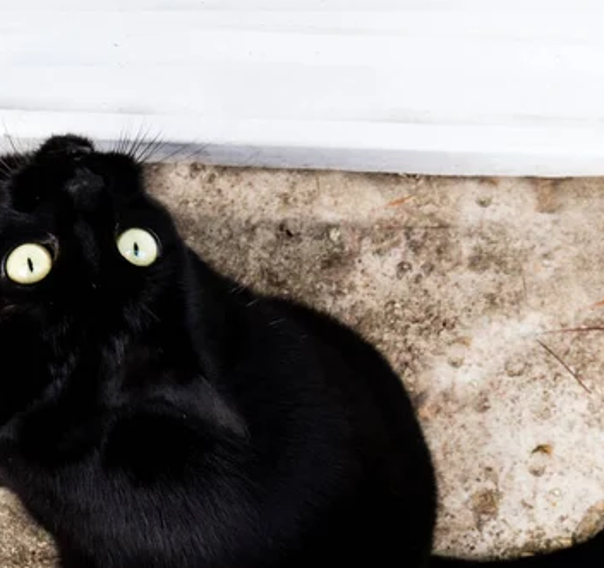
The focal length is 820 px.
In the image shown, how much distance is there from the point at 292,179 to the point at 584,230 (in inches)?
29.0

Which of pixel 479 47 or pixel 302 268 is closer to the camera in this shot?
pixel 479 47

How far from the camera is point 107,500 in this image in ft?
4.80

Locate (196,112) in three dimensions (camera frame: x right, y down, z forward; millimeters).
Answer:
(-223, -362, 1721)

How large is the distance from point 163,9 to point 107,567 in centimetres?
101

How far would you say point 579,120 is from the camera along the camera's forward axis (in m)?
1.69

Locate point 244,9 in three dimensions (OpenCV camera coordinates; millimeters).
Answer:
(-96, -456, 1354)

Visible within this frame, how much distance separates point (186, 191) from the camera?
2.05 meters

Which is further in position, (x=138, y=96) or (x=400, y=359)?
(x=400, y=359)

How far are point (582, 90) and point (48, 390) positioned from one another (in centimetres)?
113

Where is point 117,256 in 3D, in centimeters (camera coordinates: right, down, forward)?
(-32, -5, 142)

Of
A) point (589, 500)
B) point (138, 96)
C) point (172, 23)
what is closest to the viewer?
point (172, 23)

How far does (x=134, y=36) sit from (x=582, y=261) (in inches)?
48.0

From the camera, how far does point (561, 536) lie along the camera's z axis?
6.54ft

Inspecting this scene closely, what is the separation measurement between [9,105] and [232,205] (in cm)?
59

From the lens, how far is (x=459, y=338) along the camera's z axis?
2.04m

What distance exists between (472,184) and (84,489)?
1188 millimetres

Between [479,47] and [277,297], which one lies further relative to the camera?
[277,297]

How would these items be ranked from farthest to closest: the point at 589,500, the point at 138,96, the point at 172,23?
1. the point at 589,500
2. the point at 138,96
3. the point at 172,23

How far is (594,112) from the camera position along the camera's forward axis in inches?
65.1

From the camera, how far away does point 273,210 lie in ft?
6.77

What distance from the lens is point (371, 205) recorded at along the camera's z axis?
2063mm

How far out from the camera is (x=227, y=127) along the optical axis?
1806mm
